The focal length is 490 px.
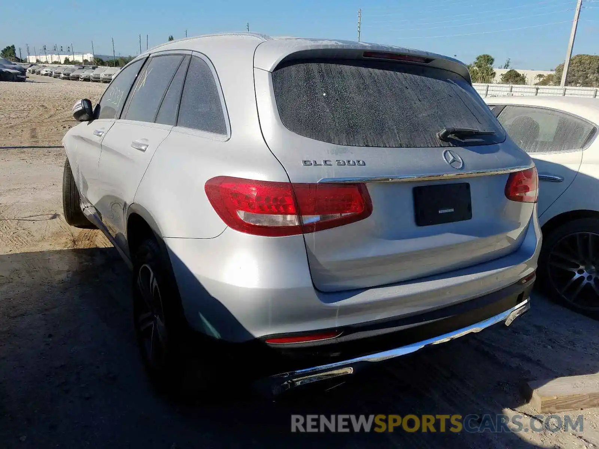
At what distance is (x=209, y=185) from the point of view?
6.79ft

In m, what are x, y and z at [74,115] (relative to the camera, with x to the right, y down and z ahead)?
(-1.93, -0.94, 4.19)

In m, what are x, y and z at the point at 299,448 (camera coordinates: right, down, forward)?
(0.00, 1.09, 2.36)

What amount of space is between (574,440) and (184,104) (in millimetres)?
2686

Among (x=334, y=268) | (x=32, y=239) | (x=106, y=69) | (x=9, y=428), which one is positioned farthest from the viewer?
(x=106, y=69)

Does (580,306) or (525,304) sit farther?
(580,306)

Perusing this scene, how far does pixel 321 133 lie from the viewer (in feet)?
6.68

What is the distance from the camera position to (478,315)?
235 centimetres

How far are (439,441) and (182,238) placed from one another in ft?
5.28

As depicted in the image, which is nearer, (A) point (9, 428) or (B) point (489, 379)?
(A) point (9, 428)

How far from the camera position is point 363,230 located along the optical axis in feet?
6.57

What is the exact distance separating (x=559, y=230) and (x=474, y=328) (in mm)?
1981

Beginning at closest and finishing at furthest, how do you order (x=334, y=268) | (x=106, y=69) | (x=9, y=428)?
1. (x=334, y=268)
2. (x=9, y=428)
3. (x=106, y=69)

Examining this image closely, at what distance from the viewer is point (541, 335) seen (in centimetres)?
349

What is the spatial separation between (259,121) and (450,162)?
88 centimetres

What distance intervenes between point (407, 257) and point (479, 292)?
490 mm

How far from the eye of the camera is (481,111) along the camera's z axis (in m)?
2.69

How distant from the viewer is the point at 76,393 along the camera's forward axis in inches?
104

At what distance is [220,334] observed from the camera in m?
2.01

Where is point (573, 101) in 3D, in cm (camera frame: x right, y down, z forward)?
(237, -106, 420)

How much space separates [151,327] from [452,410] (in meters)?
1.73

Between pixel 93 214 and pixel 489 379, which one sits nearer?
pixel 489 379

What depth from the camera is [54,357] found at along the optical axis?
2.97 meters
